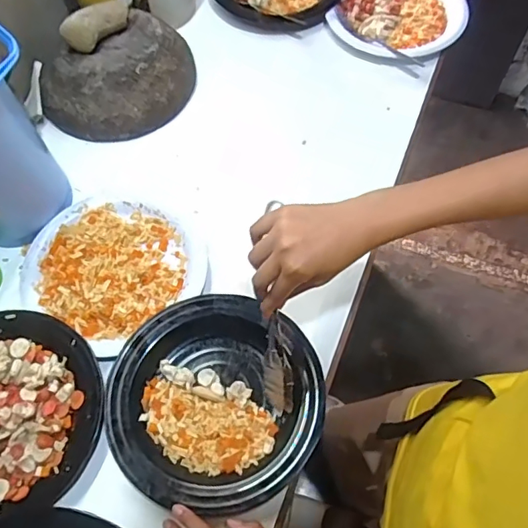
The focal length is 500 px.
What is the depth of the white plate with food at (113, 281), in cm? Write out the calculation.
Edge pixels: (44, 313), (175, 215)
Physical span ≈ 20.2 cm
Apparent span = √((175 - 44)² + (313 - 215)²) = 164 px
Depth = focal length · physical span / apparent span = 500 · 20.2 / 164 = 61.6 cm
